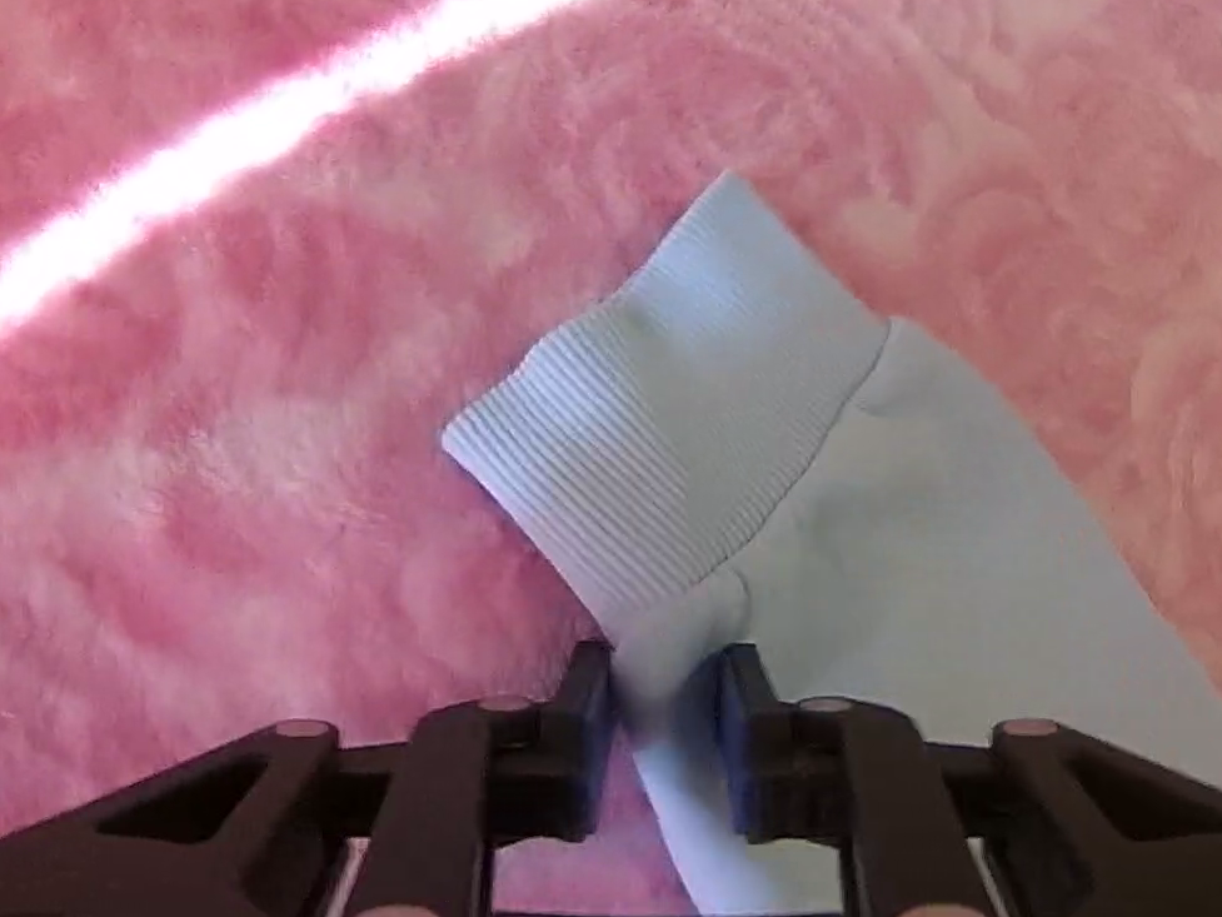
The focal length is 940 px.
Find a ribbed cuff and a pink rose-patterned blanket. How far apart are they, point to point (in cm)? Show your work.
Ribbed cuff: at (657, 425), depth ≈ 17.2 cm
Pink rose-patterned blanket: at (149, 149), depth ≈ 14.8 cm
Difference in the image plane ≈ 10.7 cm
Depth difference = 17.2 - 14.8 = 2.4 cm
Total distance = √(difference in the image plane² + depth difference²) = √(10.7² + 2.4²) = 11.0 cm
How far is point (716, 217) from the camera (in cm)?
19.6
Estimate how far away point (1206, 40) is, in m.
0.37
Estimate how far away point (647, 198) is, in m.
0.20
